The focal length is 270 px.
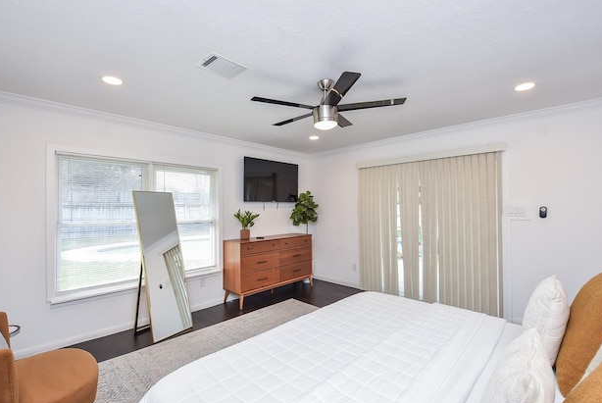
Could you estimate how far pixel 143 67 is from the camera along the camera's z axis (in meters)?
2.10

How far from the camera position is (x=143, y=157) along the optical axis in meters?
3.43

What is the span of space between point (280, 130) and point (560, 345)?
11.1ft

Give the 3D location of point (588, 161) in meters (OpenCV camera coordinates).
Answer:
(3.03, -0.42, 2.88)

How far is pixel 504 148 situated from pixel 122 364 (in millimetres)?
4676

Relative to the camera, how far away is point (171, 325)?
313 cm

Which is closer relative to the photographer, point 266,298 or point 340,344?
point 340,344

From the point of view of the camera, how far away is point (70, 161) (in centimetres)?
296

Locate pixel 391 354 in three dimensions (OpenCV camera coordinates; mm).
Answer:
(525, 886, 1587)

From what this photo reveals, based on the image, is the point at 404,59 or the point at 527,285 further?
the point at 527,285

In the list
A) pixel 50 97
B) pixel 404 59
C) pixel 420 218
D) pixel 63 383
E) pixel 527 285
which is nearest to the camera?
pixel 63 383

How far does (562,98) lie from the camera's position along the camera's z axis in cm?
277

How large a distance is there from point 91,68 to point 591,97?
4580mm

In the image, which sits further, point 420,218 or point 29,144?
point 420,218

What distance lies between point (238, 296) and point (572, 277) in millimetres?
4131

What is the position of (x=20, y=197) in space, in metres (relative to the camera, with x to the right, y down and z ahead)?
(-2.72, -0.04, 2.65)

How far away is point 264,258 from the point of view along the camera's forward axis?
421 centimetres

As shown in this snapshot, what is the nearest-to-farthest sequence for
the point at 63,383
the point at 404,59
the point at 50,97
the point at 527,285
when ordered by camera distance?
the point at 63,383
the point at 404,59
the point at 50,97
the point at 527,285

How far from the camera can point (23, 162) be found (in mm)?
2663

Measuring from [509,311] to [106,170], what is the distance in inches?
201

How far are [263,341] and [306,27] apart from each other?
6.51ft

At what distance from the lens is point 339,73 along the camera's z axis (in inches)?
86.3

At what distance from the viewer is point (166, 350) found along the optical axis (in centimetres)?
271
